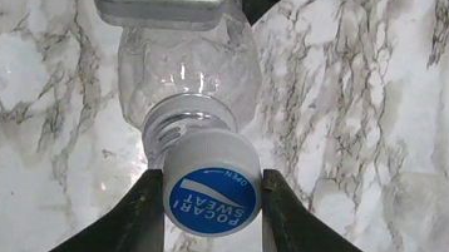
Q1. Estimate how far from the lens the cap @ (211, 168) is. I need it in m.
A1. 0.132 metres

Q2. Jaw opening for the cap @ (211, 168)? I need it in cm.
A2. 2.6 centimetres

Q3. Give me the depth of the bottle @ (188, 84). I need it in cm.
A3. 17.1 centimetres

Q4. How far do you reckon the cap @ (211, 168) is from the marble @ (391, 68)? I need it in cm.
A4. 35.7 centimetres

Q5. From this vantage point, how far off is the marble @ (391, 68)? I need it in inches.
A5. 17.7 inches

